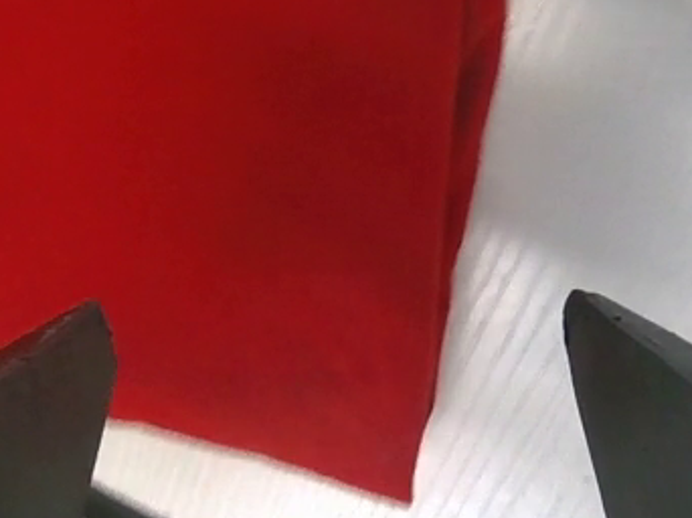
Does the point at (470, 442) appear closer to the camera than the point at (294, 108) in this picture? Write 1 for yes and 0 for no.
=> 0
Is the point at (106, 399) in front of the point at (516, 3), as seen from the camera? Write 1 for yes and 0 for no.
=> 1
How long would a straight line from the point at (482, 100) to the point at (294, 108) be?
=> ~0.05 m
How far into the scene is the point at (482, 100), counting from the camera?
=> ~0.19 m
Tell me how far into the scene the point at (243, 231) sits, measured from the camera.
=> ~0.21 m
